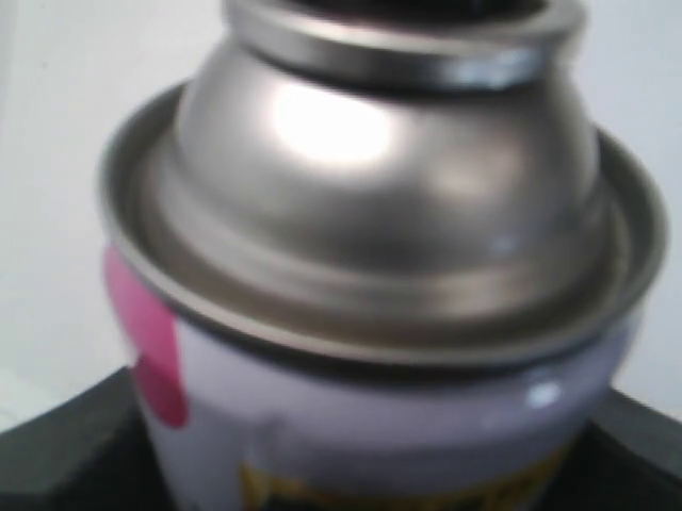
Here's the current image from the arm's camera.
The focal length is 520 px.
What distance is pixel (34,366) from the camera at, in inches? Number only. 11.8
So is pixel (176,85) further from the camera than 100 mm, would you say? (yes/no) yes
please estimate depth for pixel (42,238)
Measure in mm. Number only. 285
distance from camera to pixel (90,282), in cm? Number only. 27.8
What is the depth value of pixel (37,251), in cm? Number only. 28.7
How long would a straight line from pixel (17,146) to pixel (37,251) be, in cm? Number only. 5.7
